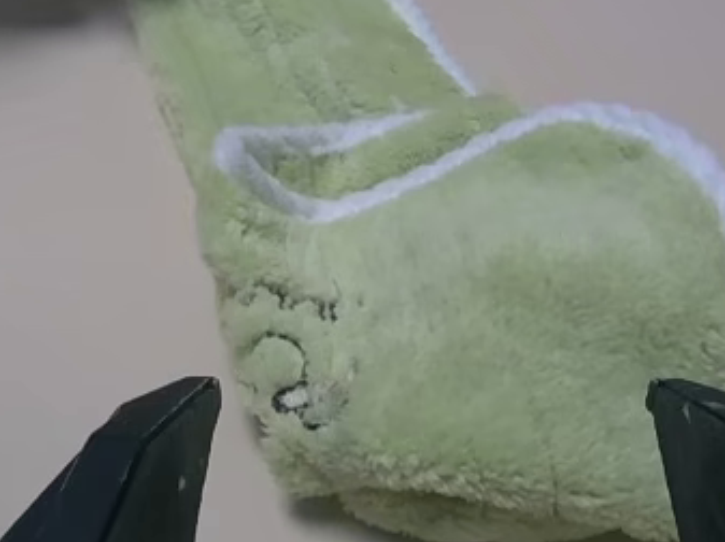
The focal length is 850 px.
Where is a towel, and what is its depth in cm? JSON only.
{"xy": [459, 274], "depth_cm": 20.1}
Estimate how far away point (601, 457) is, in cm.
18.1
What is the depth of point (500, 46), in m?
0.36
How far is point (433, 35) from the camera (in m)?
0.35
